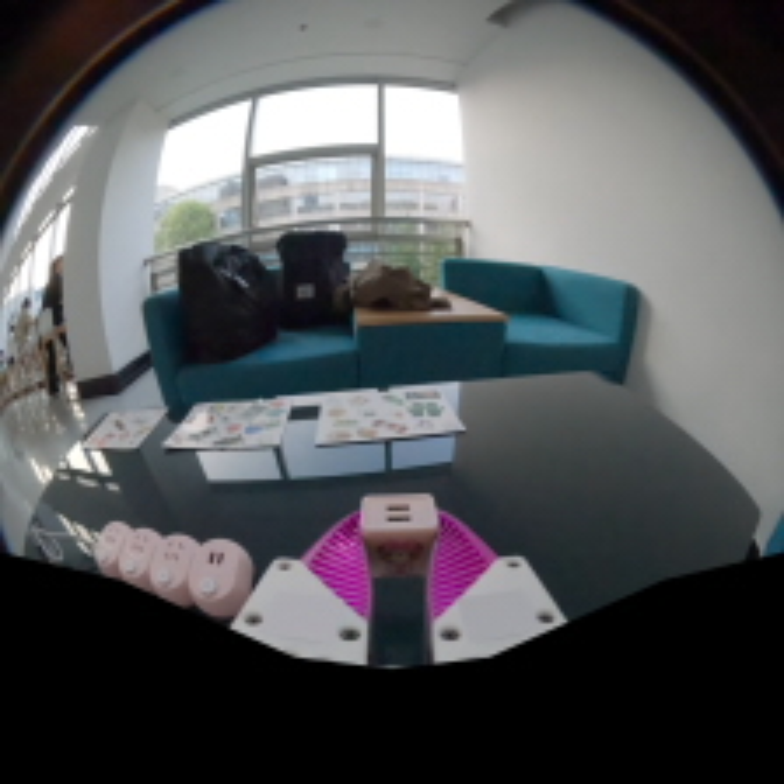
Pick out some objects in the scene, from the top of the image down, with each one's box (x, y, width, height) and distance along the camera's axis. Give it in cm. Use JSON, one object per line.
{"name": "black backpack", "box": [276, 231, 70, 98], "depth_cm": 116.6}
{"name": "black backpack", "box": [178, 242, 102, 122], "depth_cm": 81.2}
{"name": "teal sofa", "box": [144, 259, 493, 161], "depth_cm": 135.2}
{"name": "brown bag", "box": [346, 259, 98, 53], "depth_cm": 90.6}
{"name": "wooden side table", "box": [354, 290, 154, 98], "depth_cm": 88.6}
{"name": "sticker sheet", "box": [315, 388, 151, 56], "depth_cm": 47.2}
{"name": "sticker sheet", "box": [164, 399, 126, 53], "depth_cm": 45.8}

